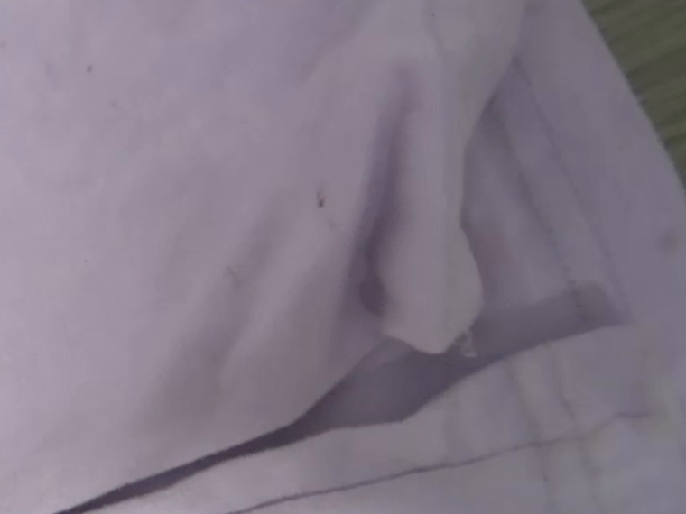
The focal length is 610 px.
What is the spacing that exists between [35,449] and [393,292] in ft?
0.30

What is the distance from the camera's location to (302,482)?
0.429 ft

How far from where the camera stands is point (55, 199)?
0.14 m

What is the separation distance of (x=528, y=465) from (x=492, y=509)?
10mm

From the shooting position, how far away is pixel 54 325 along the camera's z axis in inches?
5.39

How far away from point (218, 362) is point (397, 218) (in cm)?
4.7

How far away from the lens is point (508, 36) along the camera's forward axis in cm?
14.3

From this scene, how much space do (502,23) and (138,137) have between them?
0.08 meters

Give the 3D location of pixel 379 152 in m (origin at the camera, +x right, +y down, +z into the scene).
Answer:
(0.005, -0.020, 0.141)

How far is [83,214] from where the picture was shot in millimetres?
141

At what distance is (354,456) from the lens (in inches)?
5.17

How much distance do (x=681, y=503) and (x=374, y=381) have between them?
5.4 cm

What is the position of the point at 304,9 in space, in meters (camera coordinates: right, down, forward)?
(-0.010, -0.050, 0.146)

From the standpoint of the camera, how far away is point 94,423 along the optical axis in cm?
13.3

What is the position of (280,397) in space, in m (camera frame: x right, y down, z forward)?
(-0.014, 0.029, 0.134)

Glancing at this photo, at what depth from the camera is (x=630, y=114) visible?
0.14m

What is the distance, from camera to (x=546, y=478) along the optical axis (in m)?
0.13

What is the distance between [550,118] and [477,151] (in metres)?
0.01
